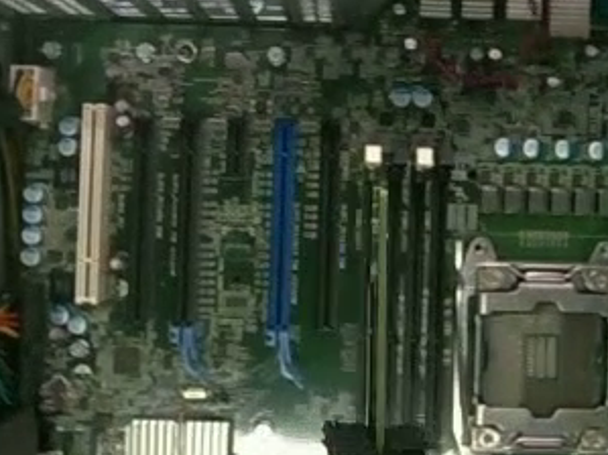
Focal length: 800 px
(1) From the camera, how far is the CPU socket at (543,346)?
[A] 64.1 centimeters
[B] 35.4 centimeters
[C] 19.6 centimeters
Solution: B
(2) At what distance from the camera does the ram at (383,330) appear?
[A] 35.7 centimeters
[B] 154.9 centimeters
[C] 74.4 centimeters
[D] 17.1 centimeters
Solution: A
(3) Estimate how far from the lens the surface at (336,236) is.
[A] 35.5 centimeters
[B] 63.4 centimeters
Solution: A
